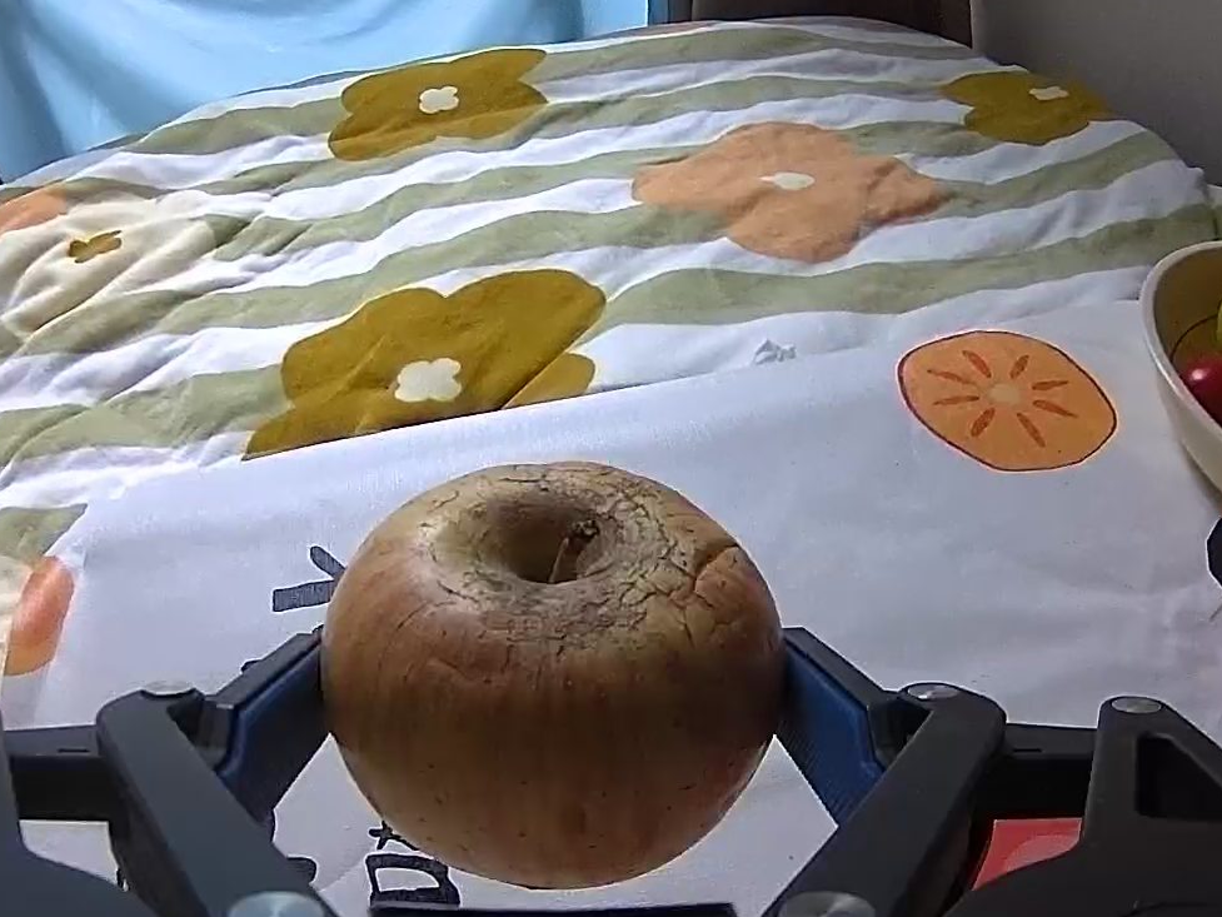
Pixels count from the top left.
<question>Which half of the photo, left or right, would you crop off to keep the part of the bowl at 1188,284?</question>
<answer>Left</answer>
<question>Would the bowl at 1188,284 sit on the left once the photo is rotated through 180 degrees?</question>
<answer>Yes</answer>
